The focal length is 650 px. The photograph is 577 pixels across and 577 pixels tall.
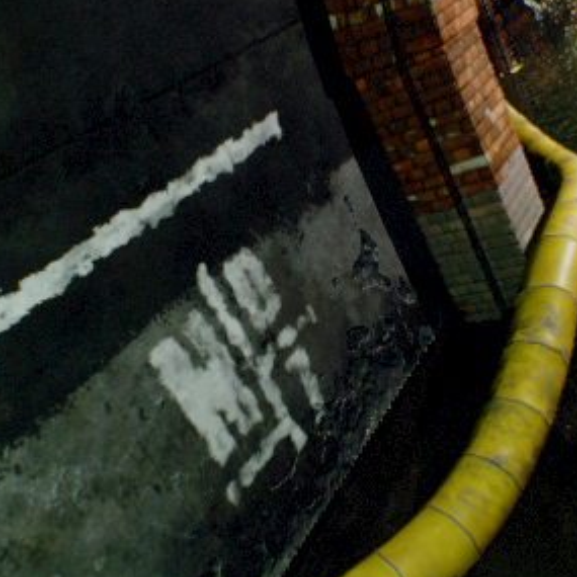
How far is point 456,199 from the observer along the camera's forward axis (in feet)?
15.8

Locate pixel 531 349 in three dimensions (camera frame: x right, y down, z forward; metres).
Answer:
(1.58, 0.40, 4.12)

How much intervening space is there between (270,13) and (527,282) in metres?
2.47

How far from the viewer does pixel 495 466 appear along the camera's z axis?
3.67 metres

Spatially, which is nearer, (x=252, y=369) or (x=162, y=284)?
(x=162, y=284)

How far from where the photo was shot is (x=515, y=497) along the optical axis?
3.67m

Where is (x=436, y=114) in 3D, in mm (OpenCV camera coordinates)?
(1065, -1234, 4631)

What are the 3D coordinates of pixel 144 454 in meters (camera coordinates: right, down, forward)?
(-0.68, 0.79, 3.08)

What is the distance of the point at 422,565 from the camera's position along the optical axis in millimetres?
3321

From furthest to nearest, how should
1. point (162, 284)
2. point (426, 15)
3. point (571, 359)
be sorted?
point (571, 359)
point (426, 15)
point (162, 284)

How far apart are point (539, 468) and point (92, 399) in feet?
9.30

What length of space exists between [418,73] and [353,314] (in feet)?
5.72

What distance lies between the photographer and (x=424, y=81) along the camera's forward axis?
14.9ft

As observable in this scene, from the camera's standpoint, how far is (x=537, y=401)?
12.8 feet

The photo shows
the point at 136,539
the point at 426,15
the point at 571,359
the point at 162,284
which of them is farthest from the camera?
the point at 571,359

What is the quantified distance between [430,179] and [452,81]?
691mm

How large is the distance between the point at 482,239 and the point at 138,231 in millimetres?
2861

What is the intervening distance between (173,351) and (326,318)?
1.23 meters

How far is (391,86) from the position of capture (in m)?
4.53

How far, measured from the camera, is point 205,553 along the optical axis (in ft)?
10.7

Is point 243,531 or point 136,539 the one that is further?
point 243,531

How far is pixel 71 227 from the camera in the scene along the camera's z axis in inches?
115
